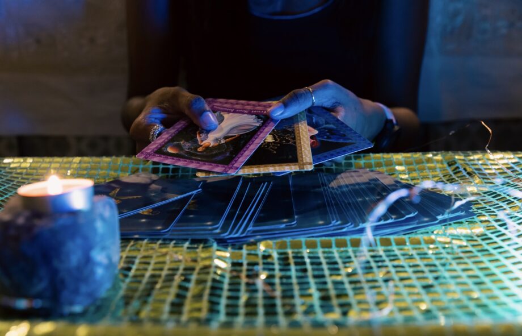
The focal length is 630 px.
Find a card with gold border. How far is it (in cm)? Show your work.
Location: (280, 150)
Edge pixels: (199, 176), (308, 135)
Size in the image = √((308 − 199)² + (176 − 135)²) = 116 px
Physical size ≈ 8.4 cm
Distance from the camera = focal length × physical size / size in the image = 630 × 8.4 / 116 = 45.6 cm
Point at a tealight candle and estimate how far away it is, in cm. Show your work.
Location: (58, 195)
Edge pixels: (21, 196), (93, 193)
Size in the image = √((93 − 21)² + (196 − 193)²) = 72 px
Physical size ≈ 3.7 cm
Distance from the camera = focal length × physical size / size in the image = 630 × 3.7 / 72 = 32.4 cm
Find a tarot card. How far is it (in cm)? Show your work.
Location: (213, 142)
Edge pixels: (136, 156), (277, 121)
Size in the image = √((277 − 136)² + (156 − 121)²) = 145 px
Physical size ≈ 11.0 cm
Distance from the camera = focal length × physical size / size in the image = 630 × 11.0 / 145 = 47.8 cm
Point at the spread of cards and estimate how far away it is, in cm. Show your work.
Location: (273, 193)
Edge pixels: (95, 187), (469, 207)
Size in the image = √((469 − 95)² + (207 − 187)²) = 375 px
Physical size ≈ 26.3 cm
Distance from the camera = focal length × physical size / size in the image = 630 × 26.3 / 375 = 44.2 cm
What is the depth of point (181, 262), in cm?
36.2
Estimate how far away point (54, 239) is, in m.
0.31
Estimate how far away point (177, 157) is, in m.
0.46
